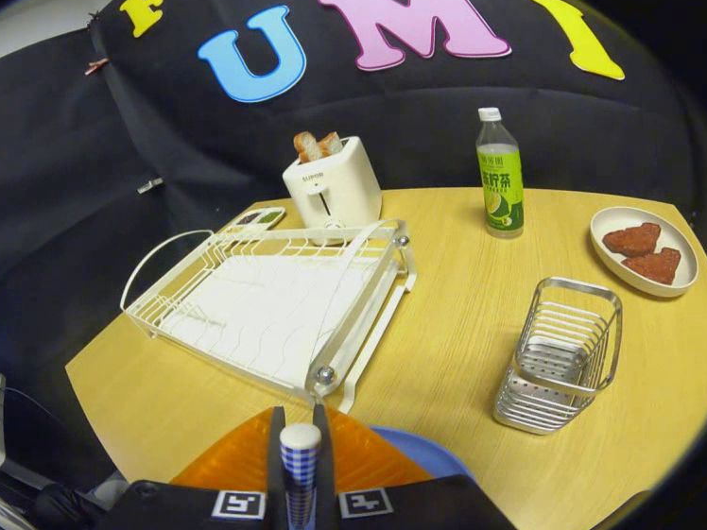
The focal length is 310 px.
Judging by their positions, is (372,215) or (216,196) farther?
(216,196)

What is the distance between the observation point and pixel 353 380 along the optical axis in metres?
0.279

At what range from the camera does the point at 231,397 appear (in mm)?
297

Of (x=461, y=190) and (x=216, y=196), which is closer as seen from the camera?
(x=461, y=190)

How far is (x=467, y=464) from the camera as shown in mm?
178

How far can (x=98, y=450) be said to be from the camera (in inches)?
24.77

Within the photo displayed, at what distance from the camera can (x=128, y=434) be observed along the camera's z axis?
0.256 metres

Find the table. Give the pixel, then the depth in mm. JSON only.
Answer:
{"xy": [445, 349], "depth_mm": 295}

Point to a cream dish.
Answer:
(643, 252)

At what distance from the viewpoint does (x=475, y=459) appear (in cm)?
18.0

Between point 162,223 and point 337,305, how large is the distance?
932 mm

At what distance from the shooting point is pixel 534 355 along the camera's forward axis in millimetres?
247

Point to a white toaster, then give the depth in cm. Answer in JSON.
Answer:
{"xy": [332, 186], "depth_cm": 46.1}

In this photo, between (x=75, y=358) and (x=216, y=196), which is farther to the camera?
(x=216, y=196)

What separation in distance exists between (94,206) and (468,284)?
44.03 inches

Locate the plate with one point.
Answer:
(420, 454)

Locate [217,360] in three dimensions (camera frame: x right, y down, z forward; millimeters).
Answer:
(-162, 133, 334)

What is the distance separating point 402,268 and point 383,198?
30.3cm

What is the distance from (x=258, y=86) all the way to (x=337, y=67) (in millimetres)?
225

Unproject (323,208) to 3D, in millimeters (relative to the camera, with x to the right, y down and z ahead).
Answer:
(-45, -104, 486)

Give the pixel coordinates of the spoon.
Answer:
[300, 462]

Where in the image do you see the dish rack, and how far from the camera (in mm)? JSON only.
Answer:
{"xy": [270, 305], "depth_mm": 434}

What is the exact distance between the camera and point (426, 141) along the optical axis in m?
0.642
